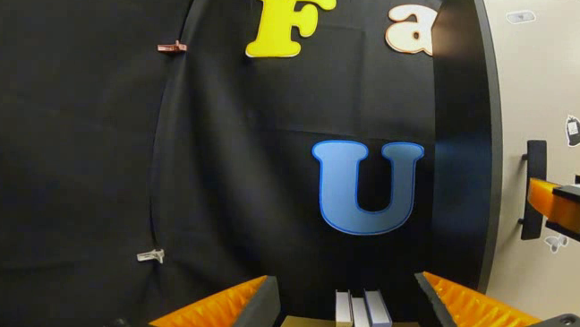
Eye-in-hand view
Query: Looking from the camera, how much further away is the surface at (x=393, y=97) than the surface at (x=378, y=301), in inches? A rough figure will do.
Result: 11 inches
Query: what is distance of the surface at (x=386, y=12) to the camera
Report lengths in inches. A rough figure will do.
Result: 31 inches
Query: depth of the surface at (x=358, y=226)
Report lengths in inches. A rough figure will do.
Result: 30 inches
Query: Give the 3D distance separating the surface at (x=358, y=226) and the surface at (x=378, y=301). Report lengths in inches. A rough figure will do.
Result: 12 inches
